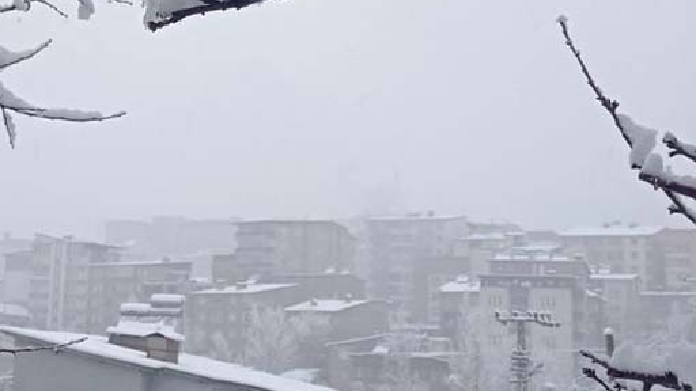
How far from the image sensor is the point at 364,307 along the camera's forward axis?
46.9 meters

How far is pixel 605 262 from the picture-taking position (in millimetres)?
68249

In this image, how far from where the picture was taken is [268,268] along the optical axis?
58.1 m

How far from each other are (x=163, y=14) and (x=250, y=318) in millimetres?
45264

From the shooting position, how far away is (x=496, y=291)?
5119cm

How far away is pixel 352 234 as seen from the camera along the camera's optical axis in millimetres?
65604

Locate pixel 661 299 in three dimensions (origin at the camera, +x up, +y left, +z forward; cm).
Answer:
(-544, -1666, 5672)

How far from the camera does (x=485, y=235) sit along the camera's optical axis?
73955mm

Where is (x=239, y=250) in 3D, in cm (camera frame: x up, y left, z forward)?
(-310, 626, 5861)

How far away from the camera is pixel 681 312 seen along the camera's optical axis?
177 ft

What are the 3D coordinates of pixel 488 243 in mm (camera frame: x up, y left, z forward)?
(-3097, -9241, 69235)

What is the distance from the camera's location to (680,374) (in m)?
1.47

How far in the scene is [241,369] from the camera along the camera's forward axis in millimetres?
19756
